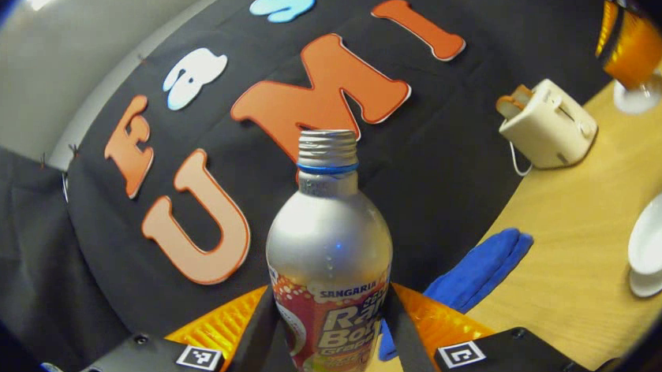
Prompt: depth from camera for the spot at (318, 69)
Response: 551 mm.

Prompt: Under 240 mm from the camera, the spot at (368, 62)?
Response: No.

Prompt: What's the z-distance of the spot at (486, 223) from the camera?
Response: 502 mm.

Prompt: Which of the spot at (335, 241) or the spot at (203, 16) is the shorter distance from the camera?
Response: The spot at (335, 241).

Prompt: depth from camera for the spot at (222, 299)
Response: 460 mm.

